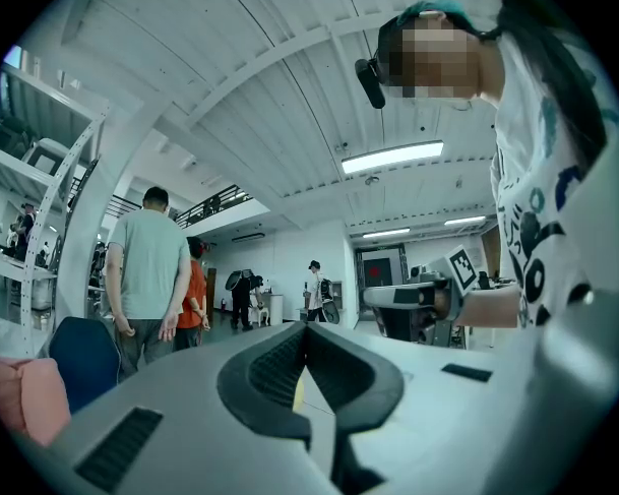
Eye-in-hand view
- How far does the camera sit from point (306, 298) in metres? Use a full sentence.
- Point (306, 298) has a depth from the camera of 3.40 metres.
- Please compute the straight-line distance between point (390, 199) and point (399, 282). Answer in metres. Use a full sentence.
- The real-world distance between point (390, 199) and point (399, 282) is approximately 3.28 metres.
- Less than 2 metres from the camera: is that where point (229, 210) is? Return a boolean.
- False
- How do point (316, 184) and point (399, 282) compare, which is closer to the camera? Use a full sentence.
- In this photo, of point (316, 184) and point (399, 282), the one closer to the camera is point (316, 184).
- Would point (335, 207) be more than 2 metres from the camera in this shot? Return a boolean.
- True
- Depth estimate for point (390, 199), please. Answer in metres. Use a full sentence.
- Point (390, 199) sits 2.94 metres from the camera.
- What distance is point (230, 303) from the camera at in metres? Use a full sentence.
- The camera is separated from point (230, 303) by 4.20 metres.
